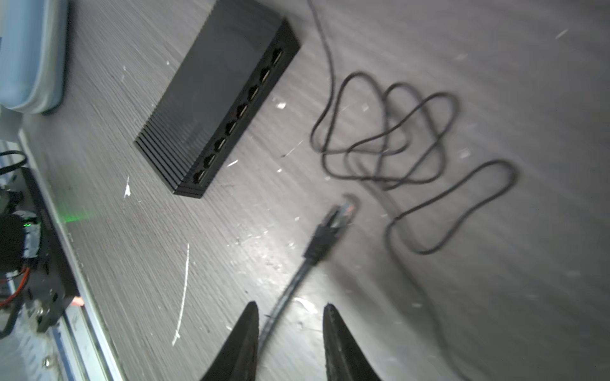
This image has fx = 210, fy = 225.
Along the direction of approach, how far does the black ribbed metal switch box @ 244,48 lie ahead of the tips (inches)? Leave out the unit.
4.4
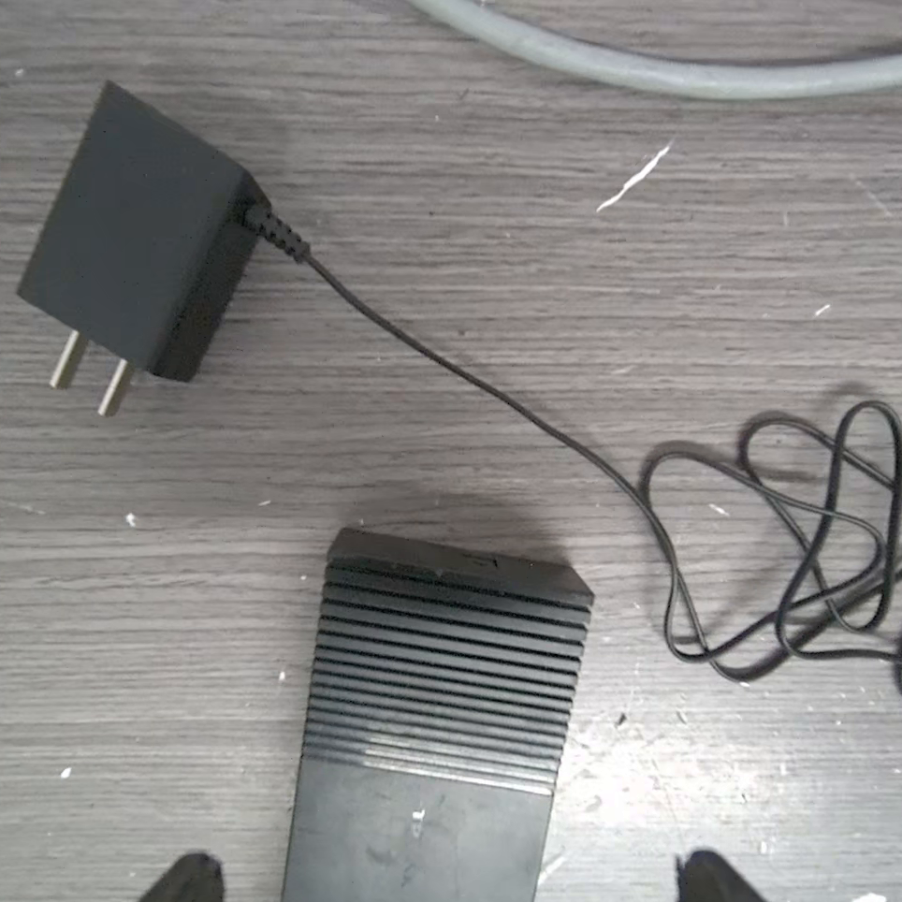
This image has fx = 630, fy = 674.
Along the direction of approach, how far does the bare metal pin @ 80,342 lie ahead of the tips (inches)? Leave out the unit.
3.8
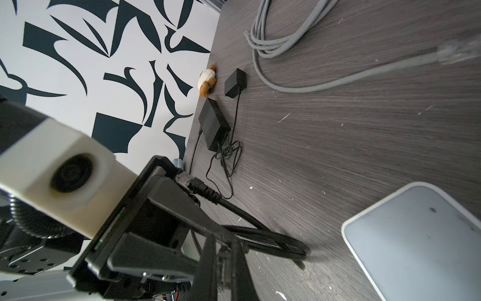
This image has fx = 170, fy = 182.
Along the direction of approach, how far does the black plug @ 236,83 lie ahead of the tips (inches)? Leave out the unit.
12.0
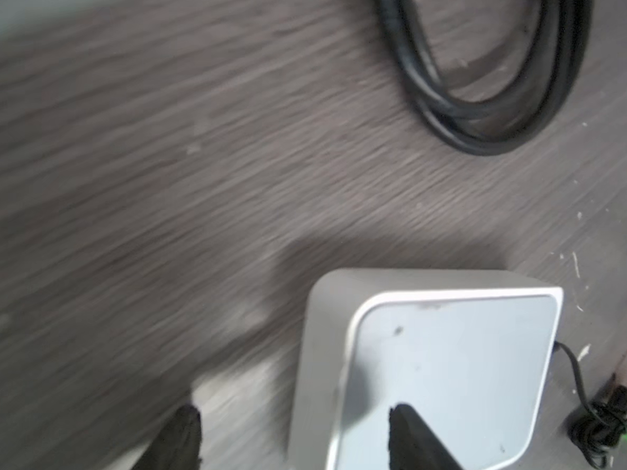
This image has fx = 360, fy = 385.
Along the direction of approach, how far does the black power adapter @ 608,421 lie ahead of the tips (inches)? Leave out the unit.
3.0
